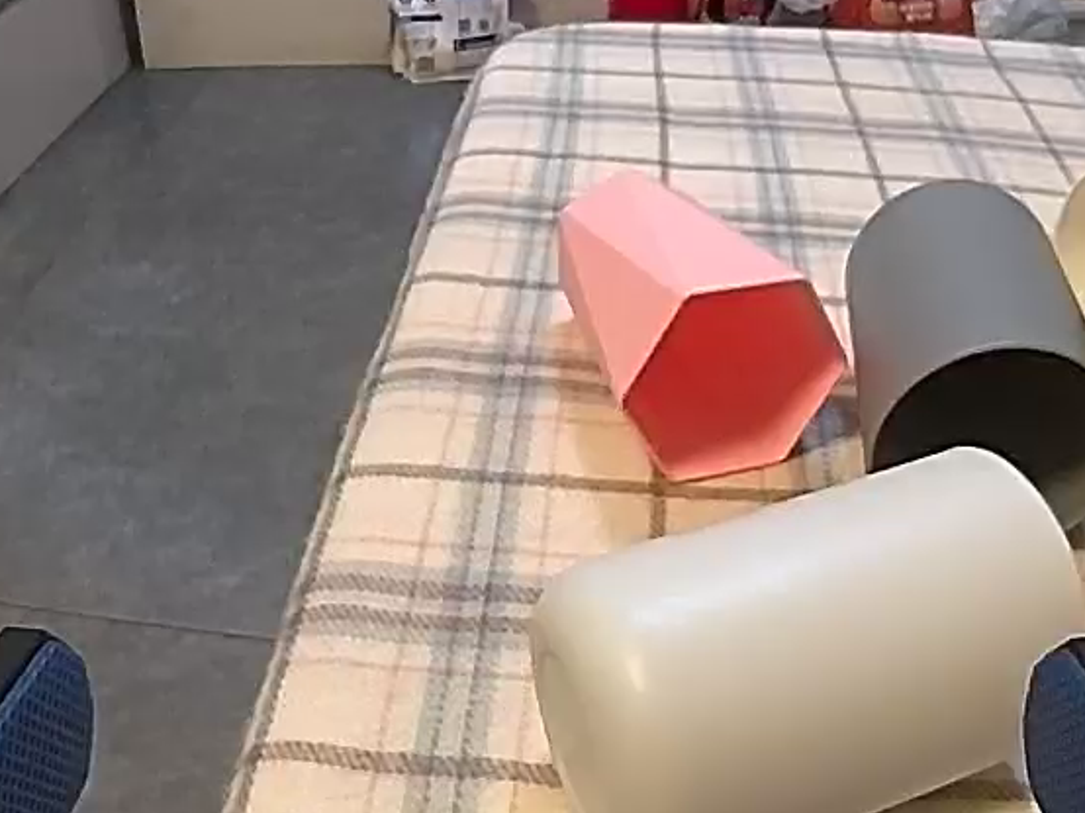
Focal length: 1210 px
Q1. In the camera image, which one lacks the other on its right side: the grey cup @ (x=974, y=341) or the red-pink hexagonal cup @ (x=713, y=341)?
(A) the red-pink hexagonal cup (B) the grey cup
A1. (B)

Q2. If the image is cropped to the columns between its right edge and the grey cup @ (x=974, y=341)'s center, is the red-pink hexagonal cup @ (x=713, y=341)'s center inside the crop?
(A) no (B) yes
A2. (A)

